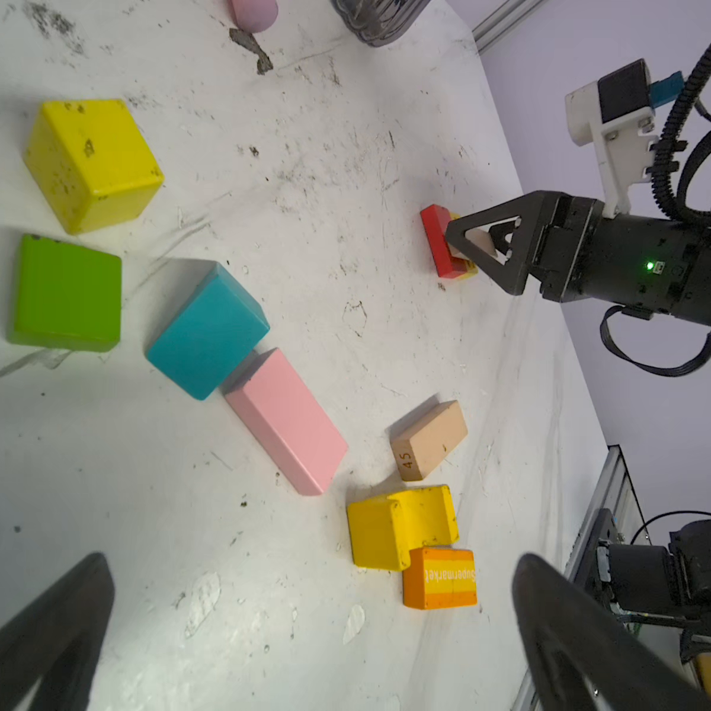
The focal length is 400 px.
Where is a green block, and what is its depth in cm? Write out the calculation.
Position in the image: (68, 297)
Endpoints: (62, 349), (76, 245)
Apparent size = √((76 − 62)² + (349 − 245)²) = 105 px
Physical size ≈ 3.2 cm
Depth = focal length × physical size ÷ apparent size = 400 × 3.2 ÷ 105 = 12.2 cm
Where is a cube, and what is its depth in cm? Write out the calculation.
Position in the image: (92, 164)
Endpoints: (40, 187), (140, 133)
Apparent size = √((140 − 40)² + (187 − 133)²) = 114 px
Physical size ≈ 3.9 cm
Depth = focal length × physical size ÷ apparent size = 400 × 3.9 ÷ 114 = 13.7 cm
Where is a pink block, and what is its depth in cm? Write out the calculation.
Position in the image: (281, 413)
Endpoints: (248, 370), (332, 477)
Apparent size = √((332 − 248)² + (477 − 370)²) = 136 px
Physical size ≈ 6.2 cm
Depth = focal length × physical size ÷ apparent size = 400 × 6.2 ÷ 136 = 18.2 cm
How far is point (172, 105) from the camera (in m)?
0.195
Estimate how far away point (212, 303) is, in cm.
15.6
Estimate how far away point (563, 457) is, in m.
0.475
